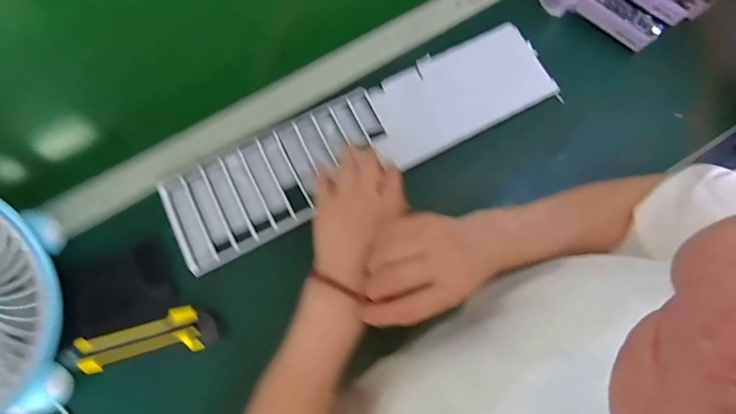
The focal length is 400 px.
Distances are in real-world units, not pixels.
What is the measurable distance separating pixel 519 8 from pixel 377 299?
426mm

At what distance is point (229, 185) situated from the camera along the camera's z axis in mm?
456

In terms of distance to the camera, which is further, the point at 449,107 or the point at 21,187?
the point at 21,187

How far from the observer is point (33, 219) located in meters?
0.39

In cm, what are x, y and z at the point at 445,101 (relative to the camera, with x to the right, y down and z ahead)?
(9.3, -12.8, 49.1)

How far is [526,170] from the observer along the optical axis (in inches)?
20.64

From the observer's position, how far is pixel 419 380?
30.6 cm

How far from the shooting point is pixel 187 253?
1.407 feet

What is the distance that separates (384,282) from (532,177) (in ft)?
1.01

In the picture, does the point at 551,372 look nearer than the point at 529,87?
Yes

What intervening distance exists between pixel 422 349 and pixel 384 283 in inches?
2.97

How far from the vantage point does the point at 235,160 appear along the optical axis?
1.512 feet

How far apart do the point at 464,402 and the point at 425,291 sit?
82 mm

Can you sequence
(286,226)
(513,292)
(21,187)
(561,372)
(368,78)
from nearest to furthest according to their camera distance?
1. (561,372)
2. (513,292)
3. (286,226)
4. (368,78)
5. (21,187)

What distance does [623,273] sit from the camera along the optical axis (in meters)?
0.30

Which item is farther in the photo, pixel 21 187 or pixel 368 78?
pixel 21 187

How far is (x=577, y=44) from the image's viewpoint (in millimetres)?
528

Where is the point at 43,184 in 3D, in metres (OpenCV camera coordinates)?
(-0.636, -0.044, 0.777)

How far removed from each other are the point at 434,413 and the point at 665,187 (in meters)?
0.28

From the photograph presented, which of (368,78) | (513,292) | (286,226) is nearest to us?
(513,292)

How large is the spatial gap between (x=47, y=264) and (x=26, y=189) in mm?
490

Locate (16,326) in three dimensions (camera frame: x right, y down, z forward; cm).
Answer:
(-30.8, 10.4, 34.4)

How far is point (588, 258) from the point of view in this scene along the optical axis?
34.4 cm
